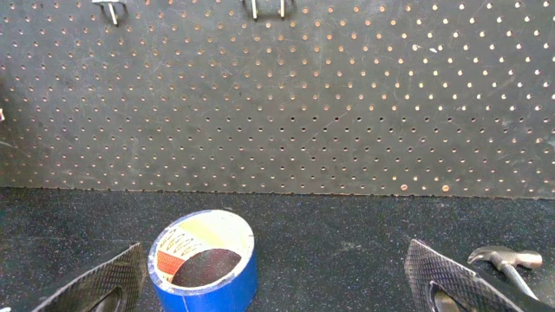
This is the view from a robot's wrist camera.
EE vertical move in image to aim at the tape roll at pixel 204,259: Down.
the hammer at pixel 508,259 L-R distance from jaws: Right: 21 cm.
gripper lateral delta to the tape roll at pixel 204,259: Left: 8 cm.
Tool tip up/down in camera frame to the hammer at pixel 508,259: Down.
